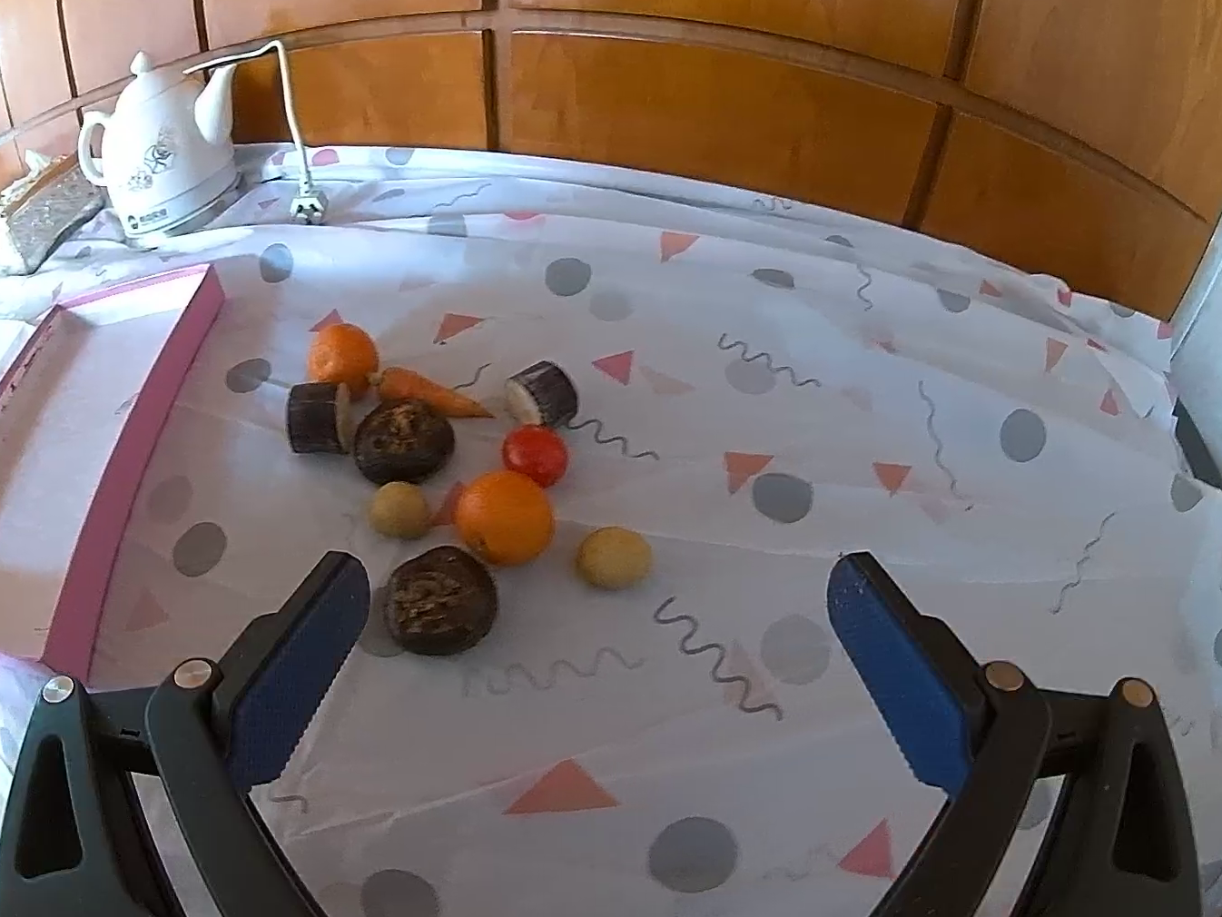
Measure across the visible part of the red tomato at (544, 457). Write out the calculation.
Physical size ≈ 3.2 cm
Opposite edges: (505, 436), (567, 469)
Size in the image = √((567 − 505)² + (469 − 436)²) = 70 px
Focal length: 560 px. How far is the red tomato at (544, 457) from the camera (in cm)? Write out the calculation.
Depth = focal length × physical size / size in the image = 560 × 3.2 / 70 = 25.6 cm
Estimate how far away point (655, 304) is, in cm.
36.1
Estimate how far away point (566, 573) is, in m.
0.224
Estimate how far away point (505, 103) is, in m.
0.457
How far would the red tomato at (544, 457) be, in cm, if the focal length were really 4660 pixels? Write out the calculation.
Depth = focal length × physical size / size in the image = 4660 × 3.2 / 70 = 213.0 cm
